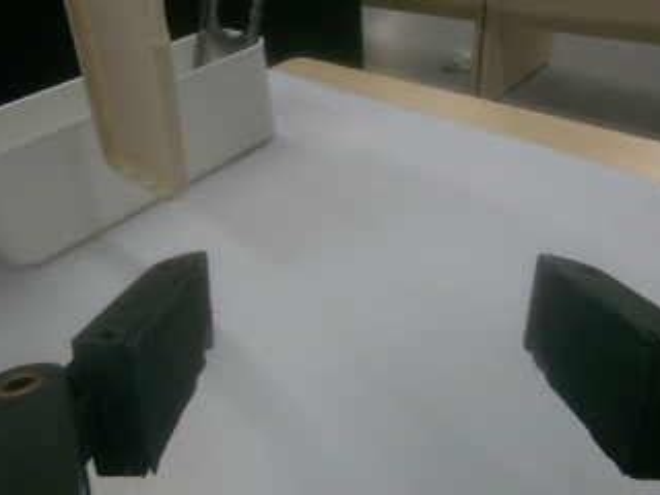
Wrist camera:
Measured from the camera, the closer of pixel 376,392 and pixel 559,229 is pixel 376,392.
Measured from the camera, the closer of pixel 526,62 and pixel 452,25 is pixel 526,62.
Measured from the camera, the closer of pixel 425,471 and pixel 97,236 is pixel 425,471.
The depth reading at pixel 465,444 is 21.0 cm.
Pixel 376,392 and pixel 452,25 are 285.7 cm apart.
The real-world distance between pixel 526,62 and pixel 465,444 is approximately 213.2 cm.
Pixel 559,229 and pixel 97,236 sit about 35.8 cm from each other.
